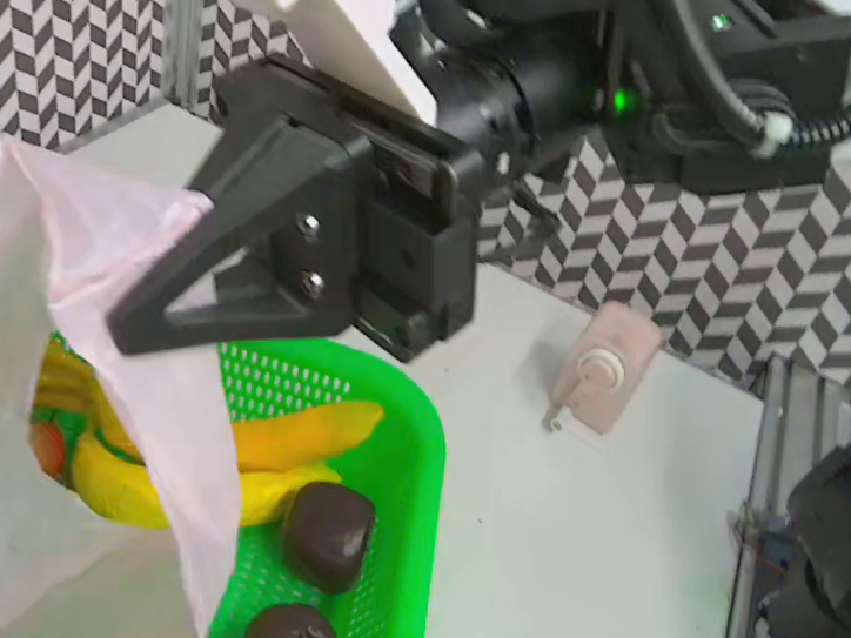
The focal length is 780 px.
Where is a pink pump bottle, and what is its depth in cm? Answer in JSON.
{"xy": [604, 368], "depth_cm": 60.5}
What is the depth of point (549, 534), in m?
0.563
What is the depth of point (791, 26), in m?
0.272
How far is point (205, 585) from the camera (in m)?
0.260
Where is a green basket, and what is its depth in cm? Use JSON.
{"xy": [396, 442], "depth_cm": 49.4}
